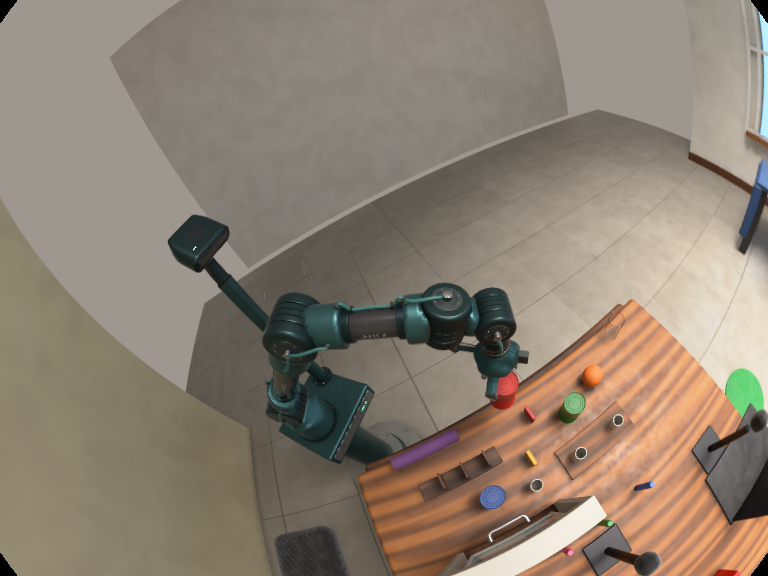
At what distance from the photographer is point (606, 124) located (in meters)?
3.376

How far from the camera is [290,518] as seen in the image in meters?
1.336

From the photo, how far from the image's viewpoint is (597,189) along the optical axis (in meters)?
2.365

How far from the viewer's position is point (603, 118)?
11.756 ft

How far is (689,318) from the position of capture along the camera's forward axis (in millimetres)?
1132

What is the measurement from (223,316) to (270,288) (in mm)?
827

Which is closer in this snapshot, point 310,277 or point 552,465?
point 552,465

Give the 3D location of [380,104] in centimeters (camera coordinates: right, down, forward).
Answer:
(-4.8, -249.3, 325.8)

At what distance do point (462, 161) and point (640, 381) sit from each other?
155.75 inches

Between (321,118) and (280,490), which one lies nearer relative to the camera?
(280,490)

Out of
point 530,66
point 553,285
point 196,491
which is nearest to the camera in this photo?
point 196,491

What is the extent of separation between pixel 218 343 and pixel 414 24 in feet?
16.168

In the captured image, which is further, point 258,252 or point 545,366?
point 258,252

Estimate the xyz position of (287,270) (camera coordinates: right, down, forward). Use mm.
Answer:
(-1239, -225, 3459)

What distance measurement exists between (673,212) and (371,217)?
3660mm

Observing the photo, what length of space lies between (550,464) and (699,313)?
1.910 metres

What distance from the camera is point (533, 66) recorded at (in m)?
3.346

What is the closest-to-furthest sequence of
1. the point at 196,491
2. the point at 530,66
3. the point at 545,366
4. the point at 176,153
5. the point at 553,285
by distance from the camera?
1. the point at 545,366
2. the point at 196,491
3. the point at 553,285
4. the point at 176,153
5. the point at 530,66

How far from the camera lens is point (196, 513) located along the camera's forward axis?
0.964 m

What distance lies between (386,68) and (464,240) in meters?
2.615

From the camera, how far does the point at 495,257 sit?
2.289 metres

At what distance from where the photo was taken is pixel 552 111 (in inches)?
156.49

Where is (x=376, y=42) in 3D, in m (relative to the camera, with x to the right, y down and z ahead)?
(-0.098, -3.218, 2.694)
